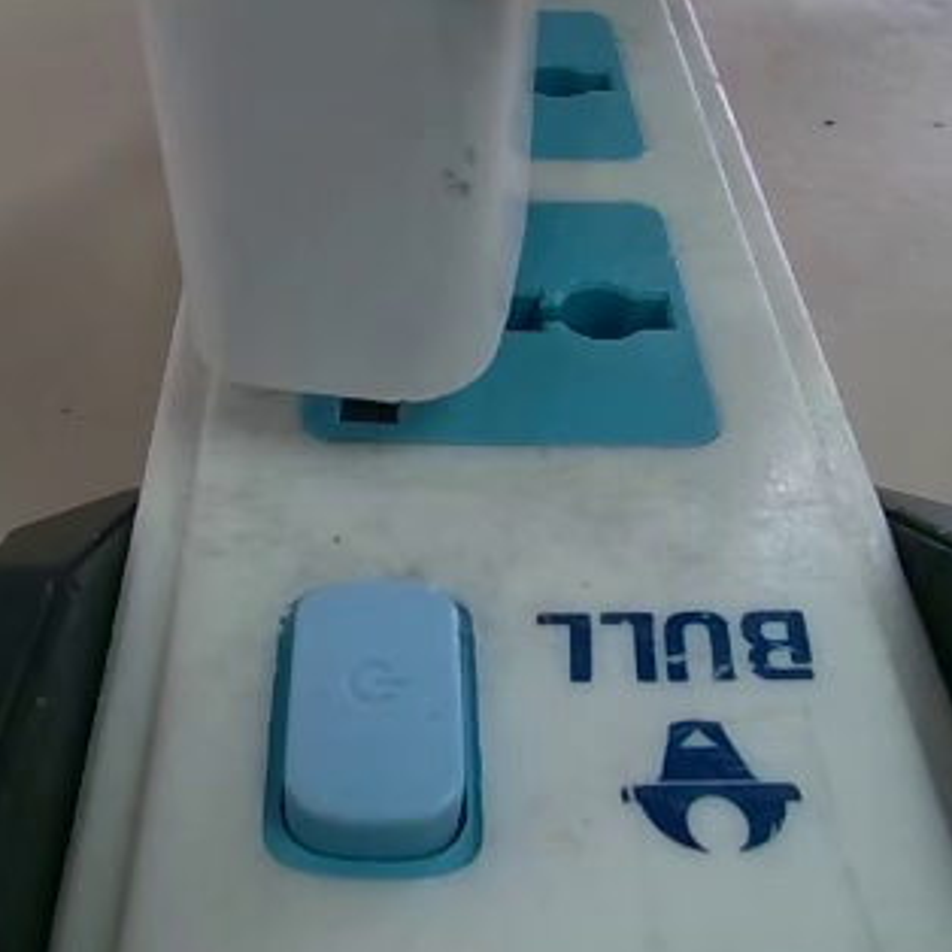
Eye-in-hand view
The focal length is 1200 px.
What distance is the power strip at (x=735, y=898) from the camera at? Round it. Answer: About 3 inches
From where this photo was taken, how far away is the pale blue switch at (x=380, y=701)? Round it. Answer: About 3 inches
